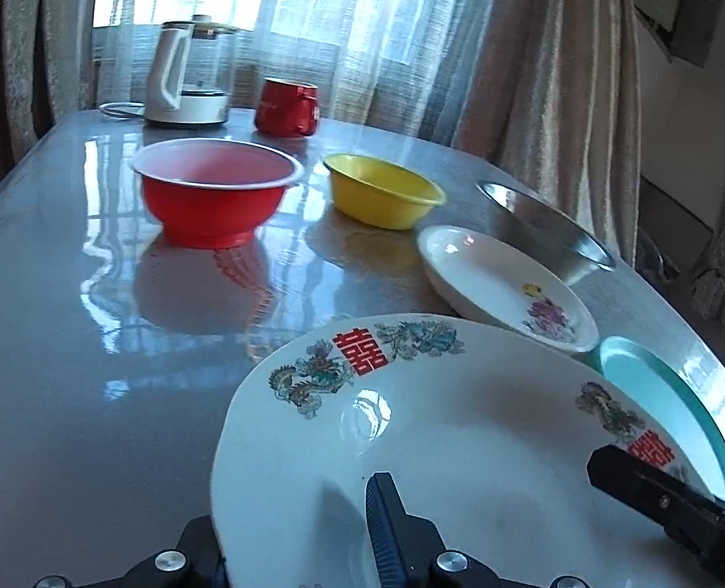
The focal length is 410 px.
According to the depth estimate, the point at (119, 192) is 300 millimeters from the camera.
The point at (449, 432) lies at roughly 161 millimeters from the camera.
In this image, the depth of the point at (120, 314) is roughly 181 millimeters.
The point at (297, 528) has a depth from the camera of 90 millimeters.
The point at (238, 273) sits 240 millimeters from the camera.
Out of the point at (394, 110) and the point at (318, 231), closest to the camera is the point at (318, 231).
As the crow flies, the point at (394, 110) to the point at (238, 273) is 1070 millimeters.
